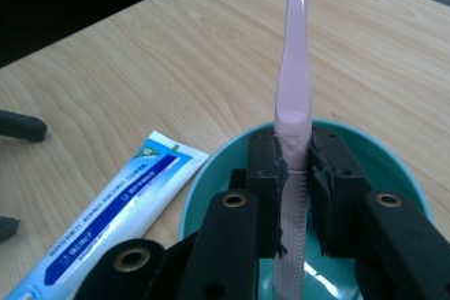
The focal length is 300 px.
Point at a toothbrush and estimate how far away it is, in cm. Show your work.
Location: (293, 108)
Edges: (276, 135), (309, 135)
Apparent size = 309 - 276 = 33 px
Real size ≈ 1.0 cm
Distance from the camera = focal length · real size / apparent size = 300 · 1.0 / 33 = 9.1 cm
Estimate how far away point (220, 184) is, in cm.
11.4
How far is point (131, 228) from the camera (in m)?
0.19
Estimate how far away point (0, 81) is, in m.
0.33
